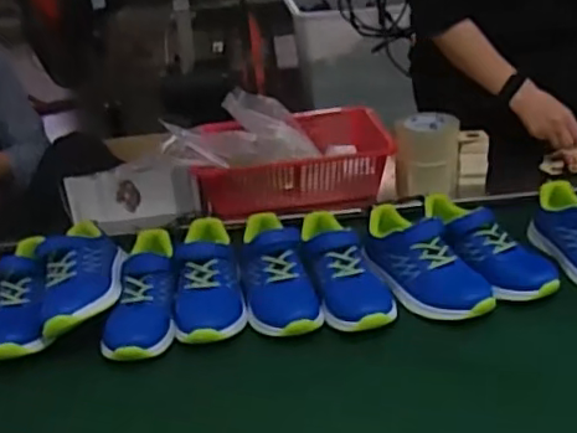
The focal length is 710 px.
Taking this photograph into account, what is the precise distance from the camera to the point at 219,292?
938mm

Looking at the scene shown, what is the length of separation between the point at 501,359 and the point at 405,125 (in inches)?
19.27

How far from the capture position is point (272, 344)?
90.9 cm

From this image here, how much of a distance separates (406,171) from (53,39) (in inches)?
56.61

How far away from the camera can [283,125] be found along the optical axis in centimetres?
123.8

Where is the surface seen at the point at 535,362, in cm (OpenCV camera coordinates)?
(29.3, 17.4, 84.0)

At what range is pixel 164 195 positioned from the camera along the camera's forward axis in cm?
119.5

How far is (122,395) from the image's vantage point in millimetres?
845

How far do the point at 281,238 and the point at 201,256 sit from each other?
11.0 centimetres

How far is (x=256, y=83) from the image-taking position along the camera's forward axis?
4.633 feet

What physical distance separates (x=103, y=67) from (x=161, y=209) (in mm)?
1233

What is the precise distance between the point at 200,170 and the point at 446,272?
448mm

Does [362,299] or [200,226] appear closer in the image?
[362,299]

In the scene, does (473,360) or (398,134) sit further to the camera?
(398,134)

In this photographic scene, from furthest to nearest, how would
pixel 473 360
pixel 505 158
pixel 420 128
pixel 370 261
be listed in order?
pixel 505 158 > pixel 420 128 > pixel 370 261 > pixel 473 360

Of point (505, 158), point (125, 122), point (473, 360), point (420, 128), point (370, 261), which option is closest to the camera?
point (473, 360)

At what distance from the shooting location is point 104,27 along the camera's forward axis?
2231 millimetres

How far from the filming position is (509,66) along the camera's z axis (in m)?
1.246

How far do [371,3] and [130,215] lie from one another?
2.282 ft

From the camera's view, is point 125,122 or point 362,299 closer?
point 362,299

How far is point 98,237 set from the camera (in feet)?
3.358

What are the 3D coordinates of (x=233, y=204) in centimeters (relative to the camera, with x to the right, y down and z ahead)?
(-9.2, -2.1, 119.9)

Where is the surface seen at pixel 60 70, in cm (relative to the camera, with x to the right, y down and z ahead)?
(-73.8, -47.3, 231.2)
